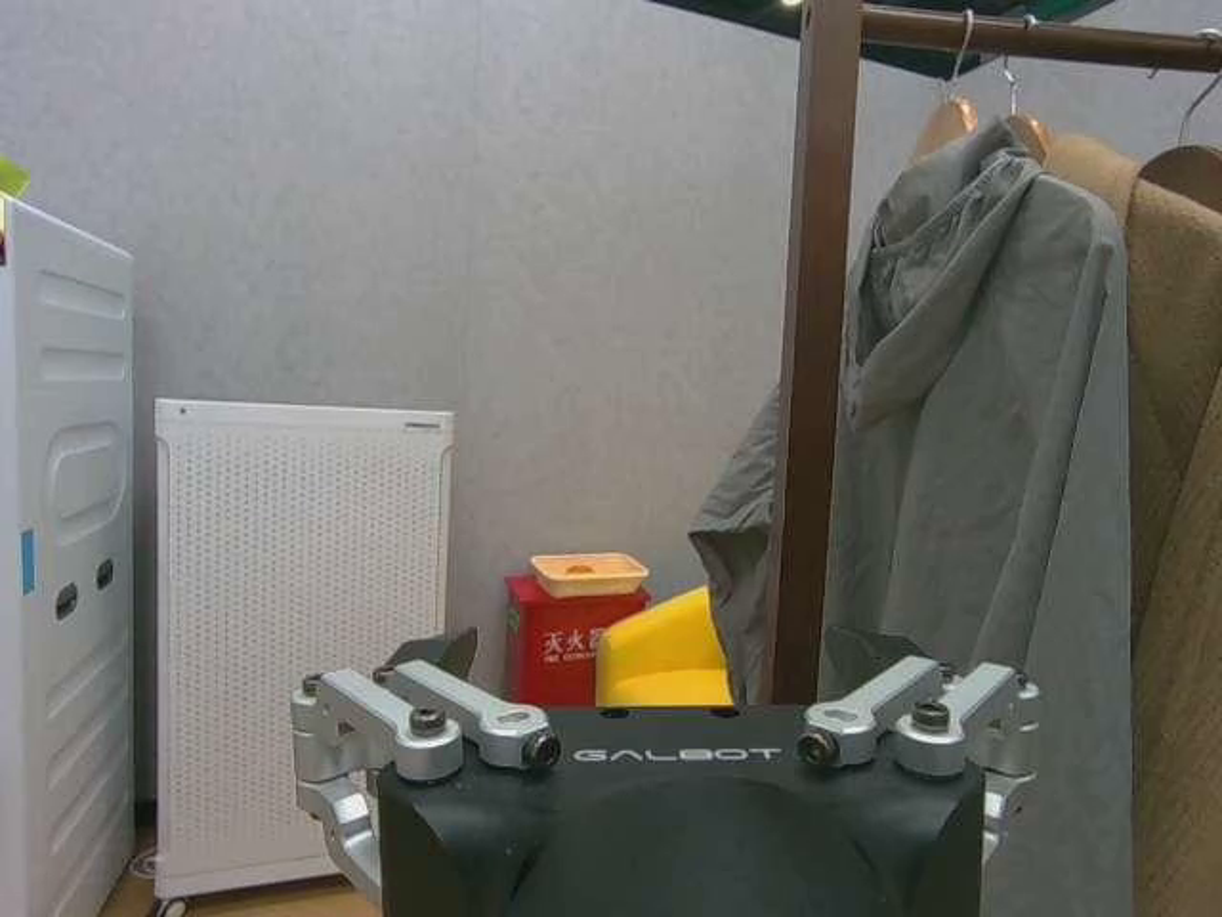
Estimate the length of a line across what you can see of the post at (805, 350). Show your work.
Real span: about 4.7 cm
Edge pixels: (783, 349), (838, 352)
Span in pixels = sqrt((838 - 783)^2 + (352 - 349)^2) = 55 px
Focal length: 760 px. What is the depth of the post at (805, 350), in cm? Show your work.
Distance from the camera = focal length * real span / span in pixels = 760 * 4.7 / 55 = 64.9 cm
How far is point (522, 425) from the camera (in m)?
2.027
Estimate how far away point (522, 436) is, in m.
2.030
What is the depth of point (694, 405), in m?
2.188
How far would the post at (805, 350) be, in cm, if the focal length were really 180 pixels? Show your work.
Distance from the camera = focal length * real span / span in pixels = 180 * 4.7 / 55 = 15.4 cm
